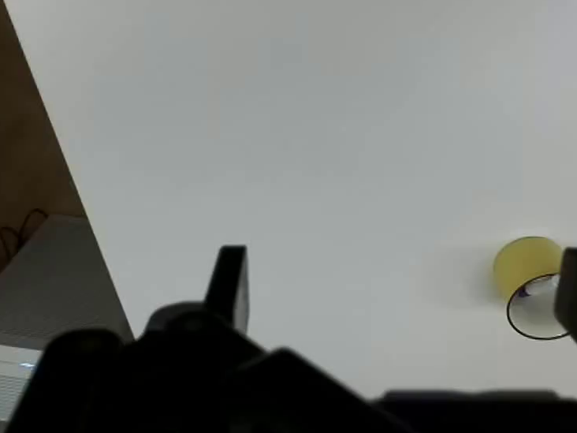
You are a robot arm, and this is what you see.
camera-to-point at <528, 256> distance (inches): 26.4
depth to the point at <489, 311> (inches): 30.3
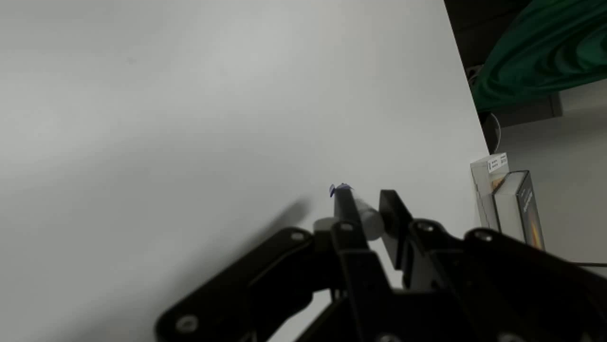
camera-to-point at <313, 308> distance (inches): 11.4
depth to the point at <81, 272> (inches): 6.6
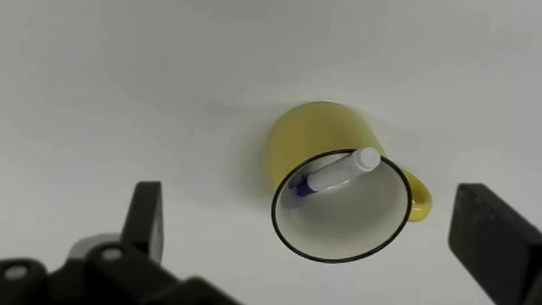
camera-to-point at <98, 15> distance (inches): 14.6
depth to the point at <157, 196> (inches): 5.6
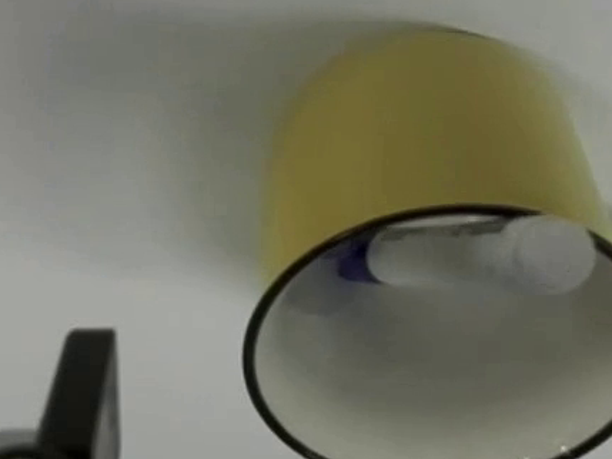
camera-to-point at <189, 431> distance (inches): 15.6
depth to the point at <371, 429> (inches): 11.0
